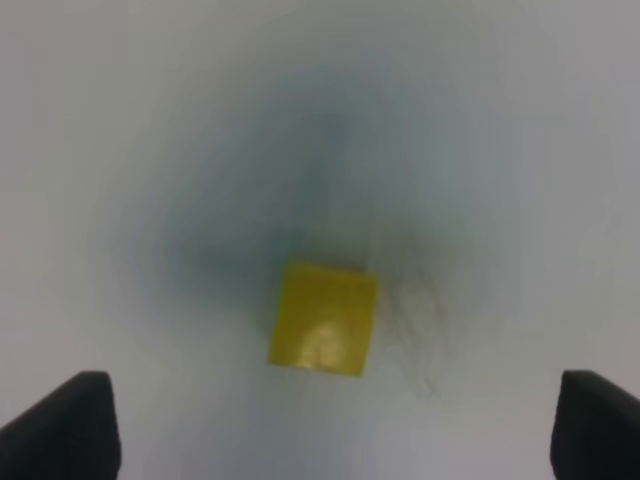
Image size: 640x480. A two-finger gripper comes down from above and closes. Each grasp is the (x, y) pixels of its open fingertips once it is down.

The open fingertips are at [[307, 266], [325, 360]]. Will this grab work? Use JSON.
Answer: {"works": false, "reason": "finger_hits_object"}

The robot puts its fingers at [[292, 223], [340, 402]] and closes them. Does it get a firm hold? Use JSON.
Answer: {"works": true}

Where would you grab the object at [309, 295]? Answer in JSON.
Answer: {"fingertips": [[253, 300], [388, 321]]}

